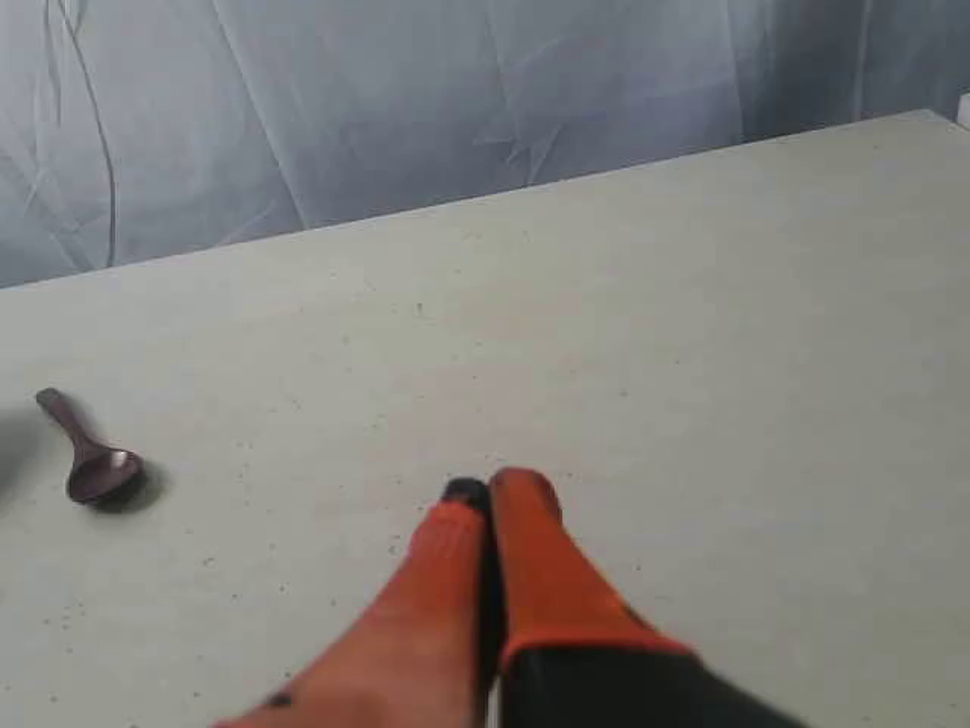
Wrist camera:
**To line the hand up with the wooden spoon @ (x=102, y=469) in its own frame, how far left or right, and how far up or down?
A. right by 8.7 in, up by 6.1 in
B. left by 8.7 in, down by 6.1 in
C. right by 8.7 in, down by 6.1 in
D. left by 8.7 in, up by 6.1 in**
B

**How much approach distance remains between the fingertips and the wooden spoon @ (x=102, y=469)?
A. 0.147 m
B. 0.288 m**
B

